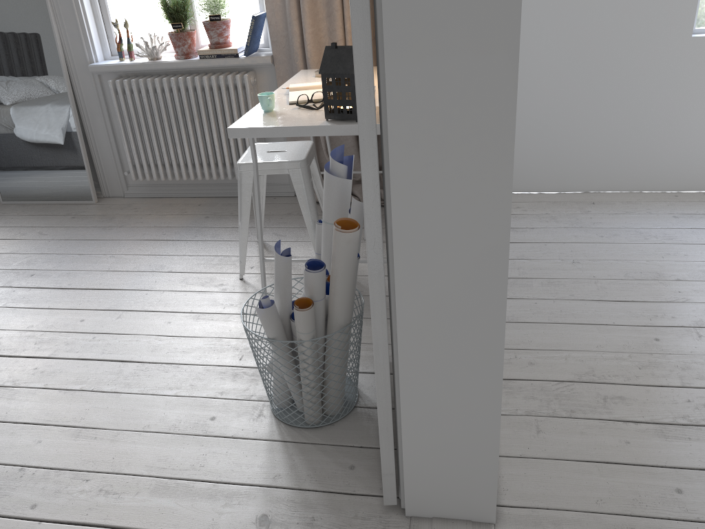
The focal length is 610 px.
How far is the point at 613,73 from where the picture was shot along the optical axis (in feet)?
10.2

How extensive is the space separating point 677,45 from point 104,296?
298 cm

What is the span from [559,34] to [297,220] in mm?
1647

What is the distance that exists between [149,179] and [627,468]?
3.02m

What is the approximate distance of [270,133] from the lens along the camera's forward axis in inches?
82.8

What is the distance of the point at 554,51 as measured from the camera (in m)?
3.10

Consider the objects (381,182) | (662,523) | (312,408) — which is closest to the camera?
(662,523)

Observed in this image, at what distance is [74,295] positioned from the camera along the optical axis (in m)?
2.76

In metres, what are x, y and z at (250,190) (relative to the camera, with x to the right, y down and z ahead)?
(-0.44, -0.31, 2.62)

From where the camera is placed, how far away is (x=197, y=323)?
2469 millimetres

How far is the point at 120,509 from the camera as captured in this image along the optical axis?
165 centimetres

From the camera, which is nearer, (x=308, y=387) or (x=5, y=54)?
(x=308, y=387)

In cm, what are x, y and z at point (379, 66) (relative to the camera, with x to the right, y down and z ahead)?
(5, -35, 108)

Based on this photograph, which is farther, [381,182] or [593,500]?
[381,182]

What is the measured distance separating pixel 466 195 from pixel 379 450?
0.93 meters

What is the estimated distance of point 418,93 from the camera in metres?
1.07

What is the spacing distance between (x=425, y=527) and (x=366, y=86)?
108 centimetres

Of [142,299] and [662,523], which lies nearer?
[662,523]

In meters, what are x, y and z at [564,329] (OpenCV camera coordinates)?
(0.78, 0.25, 2.25)

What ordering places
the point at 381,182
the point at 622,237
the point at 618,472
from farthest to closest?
the point at 381,182 → the point at 622,237 → the point at 618,472

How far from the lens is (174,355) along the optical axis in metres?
2.28

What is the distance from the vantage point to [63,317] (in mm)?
2585

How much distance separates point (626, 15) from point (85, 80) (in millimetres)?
2967
